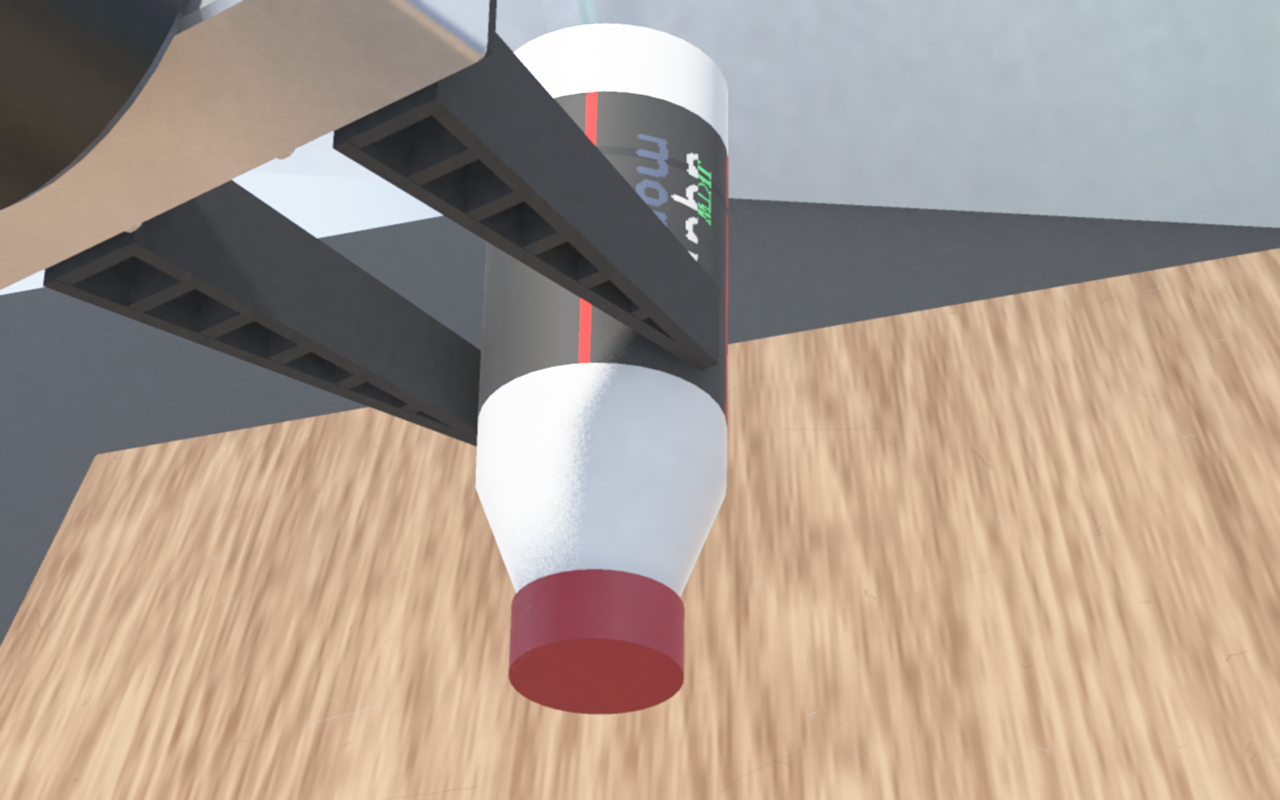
Distance of the bottle seen at 606,397 relative to the point at 641,562? Reply in plain English. Looks like 29 millimeters.
Estimate depth: the bottle seen at 606,397. Reply in plain English. 576 millimeters.
Please compare the point at 641,562 and the point at 491,571 and say which is nearer to the camera. Reply in plain English. I'd say the point at 641,562.
How far does the camera sit from the point at 499,147? Reply in plain English. 528 millimeters from the camera.
Report the depth value at the point at 498,568. Reply in plain English. 1166 millimeters or so.
